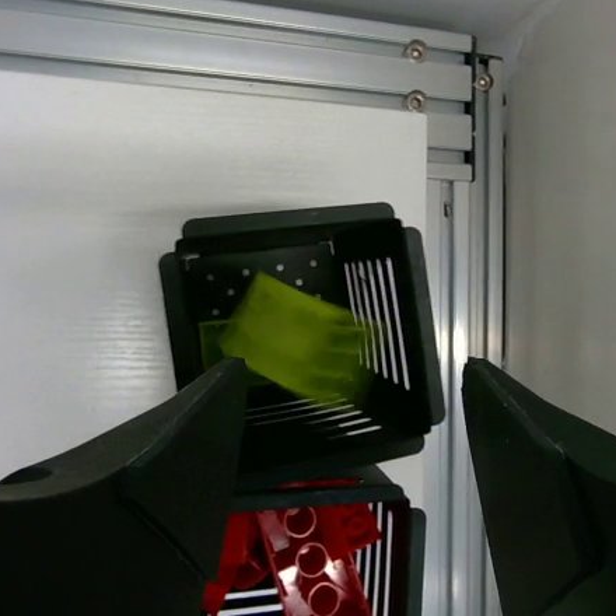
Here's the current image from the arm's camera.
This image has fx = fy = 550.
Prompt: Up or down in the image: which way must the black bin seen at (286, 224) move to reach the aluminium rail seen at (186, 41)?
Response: Up

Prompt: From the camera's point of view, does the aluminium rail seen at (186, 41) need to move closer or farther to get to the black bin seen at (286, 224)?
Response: Closer

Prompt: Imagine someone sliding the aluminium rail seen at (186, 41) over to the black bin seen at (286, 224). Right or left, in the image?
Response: Right

